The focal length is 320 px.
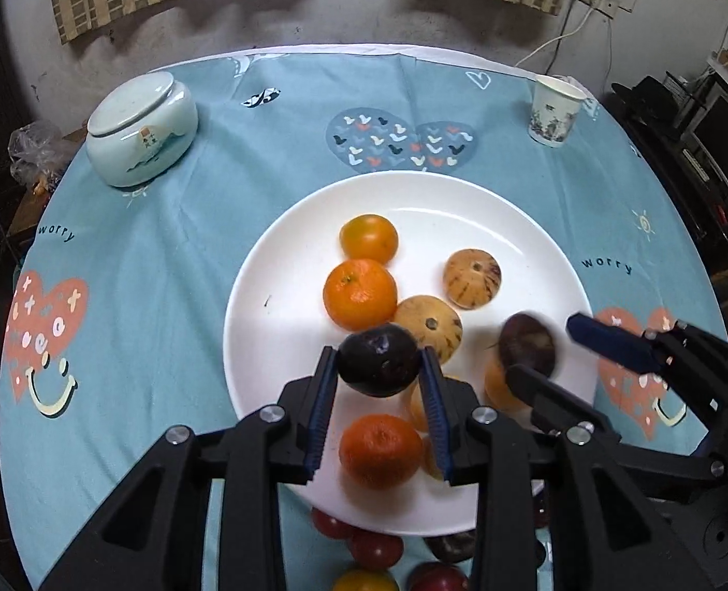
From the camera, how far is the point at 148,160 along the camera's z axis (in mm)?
234

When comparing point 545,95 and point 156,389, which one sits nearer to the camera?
point 156,389

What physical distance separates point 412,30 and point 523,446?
3.436ft

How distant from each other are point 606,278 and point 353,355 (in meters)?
0.279

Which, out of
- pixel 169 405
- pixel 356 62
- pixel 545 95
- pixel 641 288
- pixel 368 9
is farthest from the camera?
pixel 368 9

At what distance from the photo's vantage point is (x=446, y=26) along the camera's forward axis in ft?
2.228

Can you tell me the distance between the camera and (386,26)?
687 millimetres

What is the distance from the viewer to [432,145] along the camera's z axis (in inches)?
12.00

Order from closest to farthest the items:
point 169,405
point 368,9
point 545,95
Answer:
point 169,405
point 545,95
point 368,9

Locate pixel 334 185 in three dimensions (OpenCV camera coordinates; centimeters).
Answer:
(-2.3, -8.2, 22.7)

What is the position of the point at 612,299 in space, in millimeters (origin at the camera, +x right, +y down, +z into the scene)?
(237, 9, 237)

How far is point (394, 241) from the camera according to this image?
21.2 cm

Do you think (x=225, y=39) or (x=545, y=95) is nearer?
(x=545, y=95)

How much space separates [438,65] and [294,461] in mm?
513

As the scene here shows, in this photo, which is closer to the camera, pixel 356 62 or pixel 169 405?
pixel 169 405

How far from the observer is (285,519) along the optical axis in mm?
160

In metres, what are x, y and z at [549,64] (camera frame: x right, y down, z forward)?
(0.635, -0.786, 0.737)

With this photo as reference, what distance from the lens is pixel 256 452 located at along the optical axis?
2.60 inches

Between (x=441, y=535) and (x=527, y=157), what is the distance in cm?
37.4

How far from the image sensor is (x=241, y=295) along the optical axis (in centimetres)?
19.1

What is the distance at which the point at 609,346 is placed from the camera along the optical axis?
0.397 ft

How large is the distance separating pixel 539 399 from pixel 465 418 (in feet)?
0.172

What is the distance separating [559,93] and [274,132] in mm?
331
